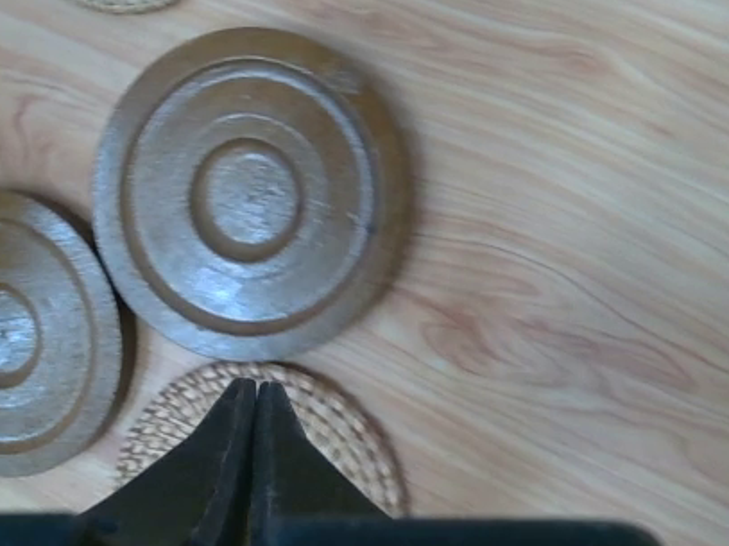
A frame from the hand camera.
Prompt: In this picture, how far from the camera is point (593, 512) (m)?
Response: About 0.23 m from the camera.

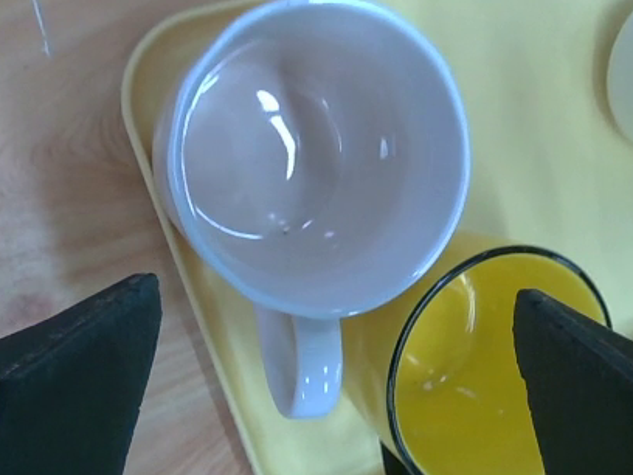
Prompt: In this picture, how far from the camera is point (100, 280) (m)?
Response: About 0.24 m from the camera.

